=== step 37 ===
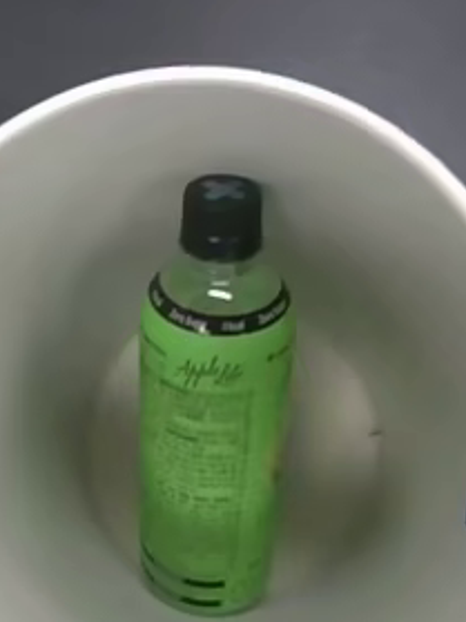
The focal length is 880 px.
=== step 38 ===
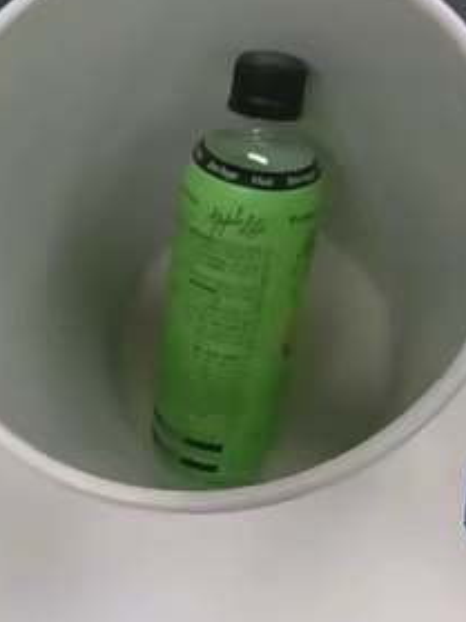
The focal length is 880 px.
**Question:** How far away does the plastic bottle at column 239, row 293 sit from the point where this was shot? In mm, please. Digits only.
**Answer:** 378

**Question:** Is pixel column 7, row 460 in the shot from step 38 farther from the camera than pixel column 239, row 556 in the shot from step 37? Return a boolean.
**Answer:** true

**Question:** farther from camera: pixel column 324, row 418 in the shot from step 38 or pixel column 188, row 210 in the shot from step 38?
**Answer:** pixel column 324, row 418 in the shot from step 38

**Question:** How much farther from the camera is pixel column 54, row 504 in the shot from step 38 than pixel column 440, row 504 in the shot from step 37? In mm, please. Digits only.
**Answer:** 167

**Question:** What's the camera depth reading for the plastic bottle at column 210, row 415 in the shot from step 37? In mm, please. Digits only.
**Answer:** 346

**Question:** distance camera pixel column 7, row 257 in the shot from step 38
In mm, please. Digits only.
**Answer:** 362

